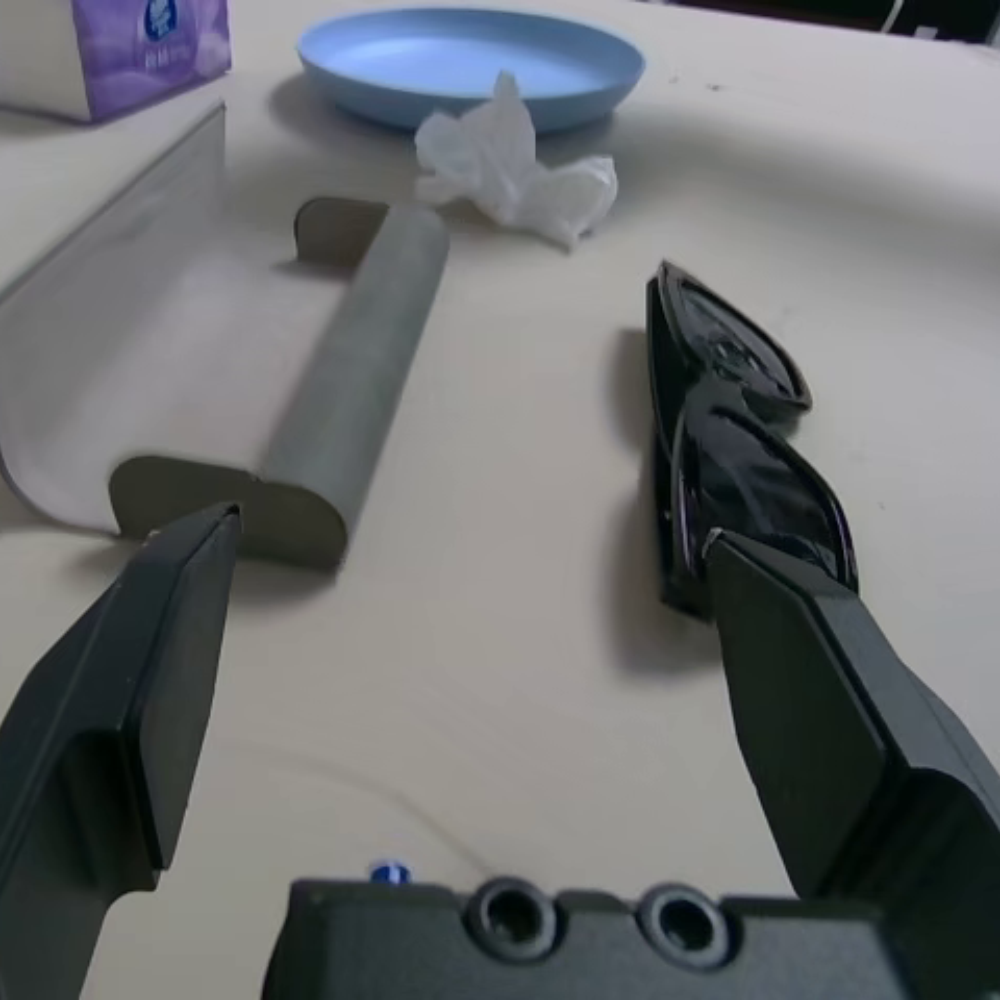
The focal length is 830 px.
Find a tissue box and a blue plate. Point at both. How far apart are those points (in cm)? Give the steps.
Tissue box: pixel (84, 61), depth ≈ 39.3 cm
Blue plate: pixel (451, 71), depth ≈ 48.1 cm
Gap in the image plane ≈ 18.6 cm
Depth gap = 48.1 − 39.3 = 8.8 cm
Straight-line distance = √(gap in the image plane² + depth gap²) = √(18.6² + 8.8²) = 20.6 cm
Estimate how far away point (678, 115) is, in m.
0.462
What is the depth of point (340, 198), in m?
0.300
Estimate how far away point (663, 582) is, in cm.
19.1
